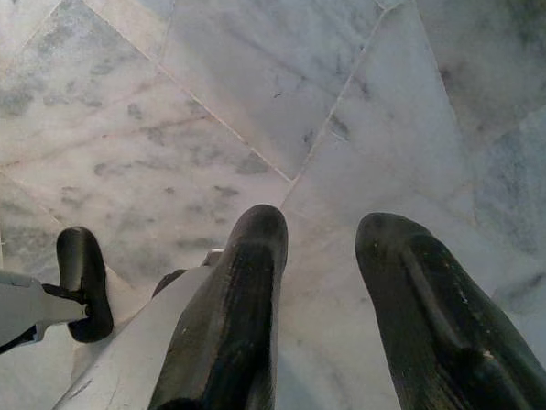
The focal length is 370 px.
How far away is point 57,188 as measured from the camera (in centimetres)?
63.5

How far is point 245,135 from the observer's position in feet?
2.033

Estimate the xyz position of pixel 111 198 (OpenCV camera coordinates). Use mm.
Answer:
(-274, -11, 631)

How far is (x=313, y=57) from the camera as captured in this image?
61.0 cm

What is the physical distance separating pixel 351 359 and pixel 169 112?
518 millimetres

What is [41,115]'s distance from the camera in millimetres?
633

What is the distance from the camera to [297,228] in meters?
0.619

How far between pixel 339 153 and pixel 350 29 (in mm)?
204

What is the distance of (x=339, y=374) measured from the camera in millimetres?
628

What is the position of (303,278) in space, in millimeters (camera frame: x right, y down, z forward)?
(52, 123, 621)

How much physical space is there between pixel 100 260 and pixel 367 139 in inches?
19.38

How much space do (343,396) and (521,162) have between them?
496 mm

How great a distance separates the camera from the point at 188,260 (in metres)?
0.627

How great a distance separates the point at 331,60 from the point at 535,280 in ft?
1.651

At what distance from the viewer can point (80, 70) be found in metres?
0.628

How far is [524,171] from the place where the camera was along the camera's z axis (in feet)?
2.003

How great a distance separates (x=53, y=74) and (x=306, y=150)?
1.472ft

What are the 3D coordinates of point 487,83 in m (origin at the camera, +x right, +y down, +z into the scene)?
(0.356, -0.202, 0.604)
